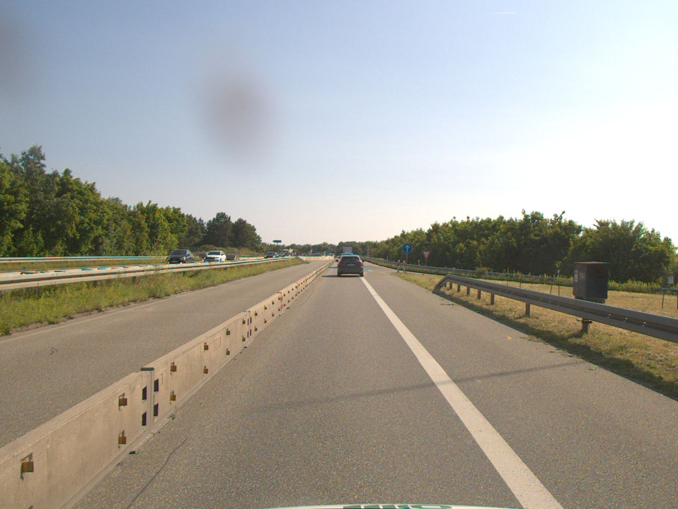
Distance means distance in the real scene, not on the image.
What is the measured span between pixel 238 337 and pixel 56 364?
250cm

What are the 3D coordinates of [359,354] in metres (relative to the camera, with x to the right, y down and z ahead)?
(0.31, 1.45, 10.40)

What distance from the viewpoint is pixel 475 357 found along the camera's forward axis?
10.3m

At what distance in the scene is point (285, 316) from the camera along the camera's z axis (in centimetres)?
1688

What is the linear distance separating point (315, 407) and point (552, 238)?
58.2 metres

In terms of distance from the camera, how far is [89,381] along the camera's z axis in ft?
26.9

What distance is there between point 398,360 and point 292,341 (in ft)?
8.27

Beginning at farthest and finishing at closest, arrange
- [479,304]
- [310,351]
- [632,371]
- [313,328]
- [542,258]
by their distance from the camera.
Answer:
1. [542,258]
2. [479,304]
3. [313,328]
4. [310,351]
5. [632,371]

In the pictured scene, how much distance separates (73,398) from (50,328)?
735cm

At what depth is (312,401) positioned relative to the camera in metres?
7.09

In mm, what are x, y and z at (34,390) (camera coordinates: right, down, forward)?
(-3333, 1416, 7602)

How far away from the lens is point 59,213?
61.2 meters

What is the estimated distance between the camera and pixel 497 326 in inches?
580

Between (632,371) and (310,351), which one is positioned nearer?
(632,371)

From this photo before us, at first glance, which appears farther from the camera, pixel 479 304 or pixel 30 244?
pixel 30 244

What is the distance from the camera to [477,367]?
9.37 m

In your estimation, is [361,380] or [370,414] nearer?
[370,414]

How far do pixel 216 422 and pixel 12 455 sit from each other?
2.97 metres

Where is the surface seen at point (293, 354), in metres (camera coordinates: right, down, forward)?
(-0.68, 1.43, 10.27)

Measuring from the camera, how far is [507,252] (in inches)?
2597

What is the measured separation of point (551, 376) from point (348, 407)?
318 centimetres

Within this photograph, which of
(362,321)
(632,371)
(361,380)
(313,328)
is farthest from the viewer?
(362,321)

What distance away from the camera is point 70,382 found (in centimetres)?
809
